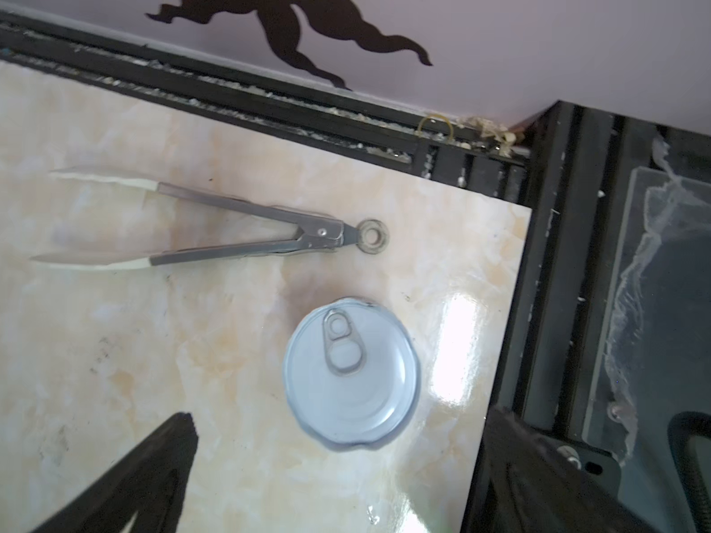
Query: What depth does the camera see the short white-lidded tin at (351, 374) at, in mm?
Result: 164 mm.
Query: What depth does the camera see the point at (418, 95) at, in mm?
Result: 267 mm.
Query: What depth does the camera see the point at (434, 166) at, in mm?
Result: 253 mm.
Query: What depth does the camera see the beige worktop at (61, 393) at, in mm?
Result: 223 mm.
